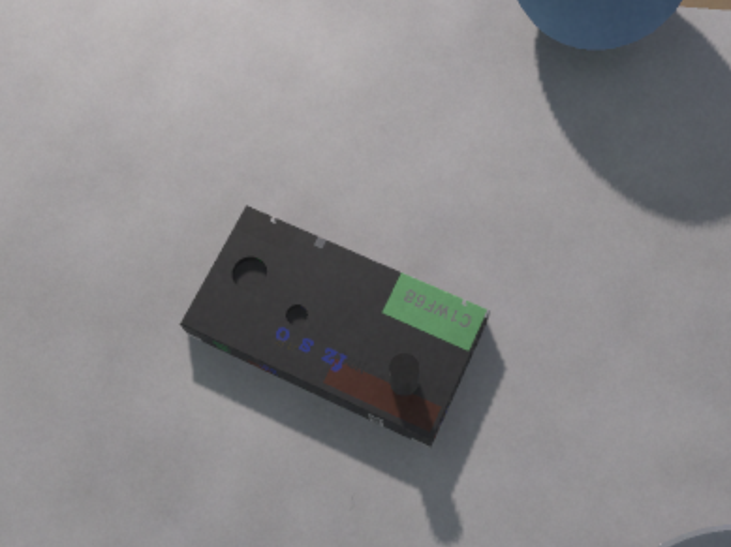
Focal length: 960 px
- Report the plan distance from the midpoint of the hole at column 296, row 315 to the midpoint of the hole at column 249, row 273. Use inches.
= 0.9
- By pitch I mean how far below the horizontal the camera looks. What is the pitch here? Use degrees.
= 70
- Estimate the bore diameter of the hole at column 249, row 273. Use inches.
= 0.5
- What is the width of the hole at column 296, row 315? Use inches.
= 0.3
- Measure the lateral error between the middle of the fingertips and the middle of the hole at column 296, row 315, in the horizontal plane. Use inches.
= 4.0
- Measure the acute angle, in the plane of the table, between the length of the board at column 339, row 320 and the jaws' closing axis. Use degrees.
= 27
